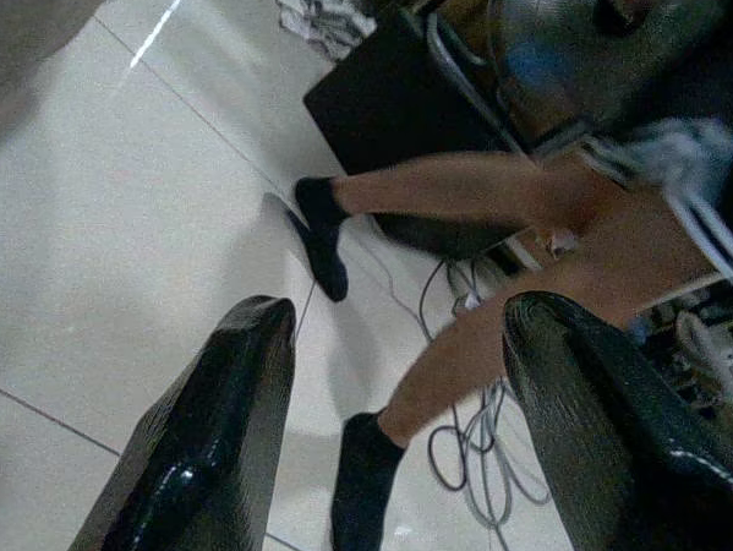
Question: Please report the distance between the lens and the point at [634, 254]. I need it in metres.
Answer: 0.529 metres

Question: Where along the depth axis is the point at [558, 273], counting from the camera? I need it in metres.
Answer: 0.593 metres

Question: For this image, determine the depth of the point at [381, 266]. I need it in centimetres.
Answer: 112.9 centimetres

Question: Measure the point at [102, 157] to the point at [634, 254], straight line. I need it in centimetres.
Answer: 68.0 centimetres

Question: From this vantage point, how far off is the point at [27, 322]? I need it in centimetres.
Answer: 52.4 centimetres

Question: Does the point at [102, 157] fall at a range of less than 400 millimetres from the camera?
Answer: No

